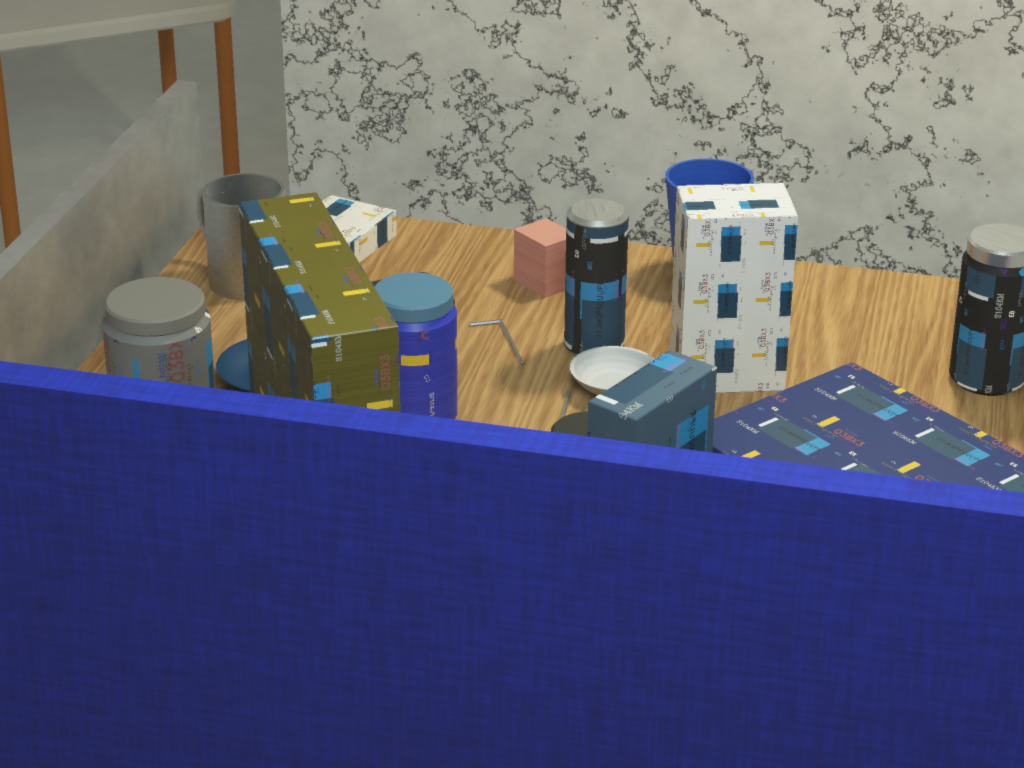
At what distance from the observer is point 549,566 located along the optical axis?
1.044m

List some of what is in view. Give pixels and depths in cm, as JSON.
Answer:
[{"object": "hex key", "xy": [506, 333], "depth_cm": 196.2}, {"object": "box", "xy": [734, 282], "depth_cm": 182.6}]

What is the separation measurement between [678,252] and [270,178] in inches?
16.13

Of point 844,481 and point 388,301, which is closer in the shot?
point 844,481

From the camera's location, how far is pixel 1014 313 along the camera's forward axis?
1.831 meters

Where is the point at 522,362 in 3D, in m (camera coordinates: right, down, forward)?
(0.009, -0.019, 1.916)

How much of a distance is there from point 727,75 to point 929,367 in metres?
0.481

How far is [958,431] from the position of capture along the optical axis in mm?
1685

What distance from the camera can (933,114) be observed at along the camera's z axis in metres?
2.233

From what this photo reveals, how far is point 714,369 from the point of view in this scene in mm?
1522

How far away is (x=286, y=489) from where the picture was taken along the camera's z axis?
105.9cm

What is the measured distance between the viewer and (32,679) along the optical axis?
115.8 centimetres

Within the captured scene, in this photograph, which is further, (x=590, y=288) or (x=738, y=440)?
(x=590, y=288)

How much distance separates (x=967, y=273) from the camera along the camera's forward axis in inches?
72.22

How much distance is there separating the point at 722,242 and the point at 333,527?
80.9 cm

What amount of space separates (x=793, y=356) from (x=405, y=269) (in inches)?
15.13

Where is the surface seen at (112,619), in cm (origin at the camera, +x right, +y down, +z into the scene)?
(-20.3, 12.0, 112.5)
